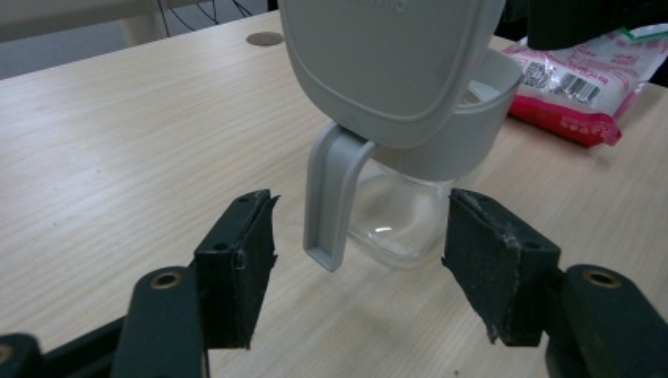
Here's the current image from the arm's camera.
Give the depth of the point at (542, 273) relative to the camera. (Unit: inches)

2.8 inches

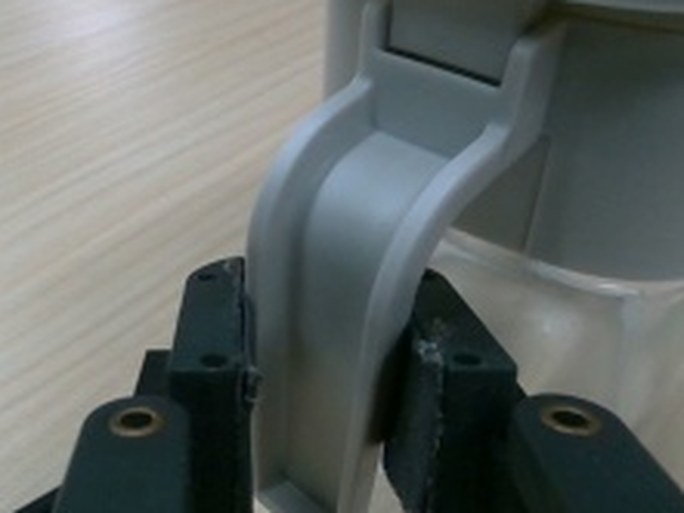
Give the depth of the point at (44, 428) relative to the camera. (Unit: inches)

6.1 inches

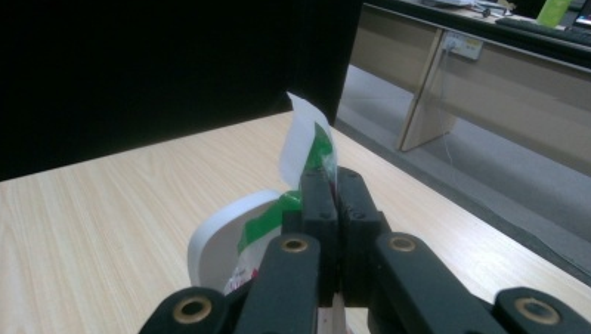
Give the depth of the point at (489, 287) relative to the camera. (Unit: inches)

15.0 inches

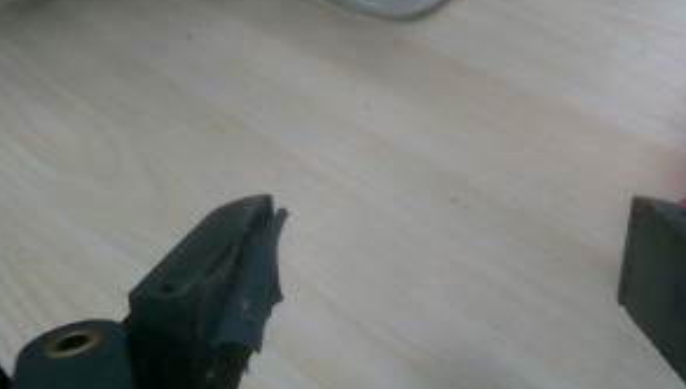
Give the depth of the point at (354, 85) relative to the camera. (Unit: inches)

8.5 inches

